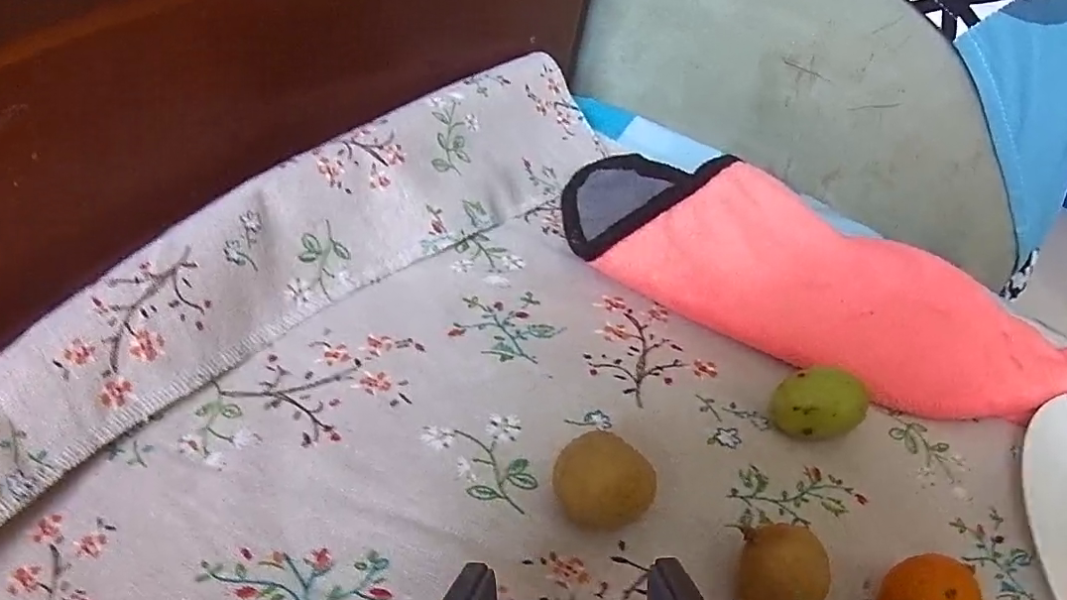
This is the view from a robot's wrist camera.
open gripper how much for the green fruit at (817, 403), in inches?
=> 1.0 inches
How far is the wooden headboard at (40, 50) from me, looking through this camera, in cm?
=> 15.8 centimetres
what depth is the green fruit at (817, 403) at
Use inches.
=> 9.9 inches
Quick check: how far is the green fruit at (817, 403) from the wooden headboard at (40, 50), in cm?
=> 28.0 centimetres
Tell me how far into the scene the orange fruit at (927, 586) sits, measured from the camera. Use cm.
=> 19.3 centimetres
